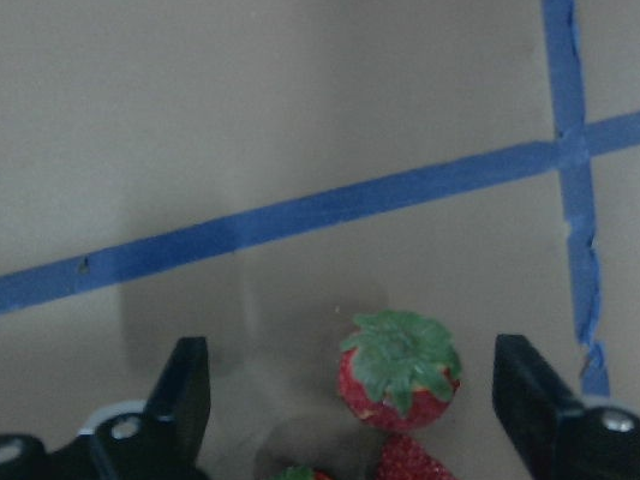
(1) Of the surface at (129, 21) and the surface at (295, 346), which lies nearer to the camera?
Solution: The surface at (129, 21).
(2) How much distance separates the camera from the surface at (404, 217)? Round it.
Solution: 6 inches.
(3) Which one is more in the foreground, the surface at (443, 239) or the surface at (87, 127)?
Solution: The surface at (87, 127).
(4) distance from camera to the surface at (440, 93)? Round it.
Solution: 6 inches.
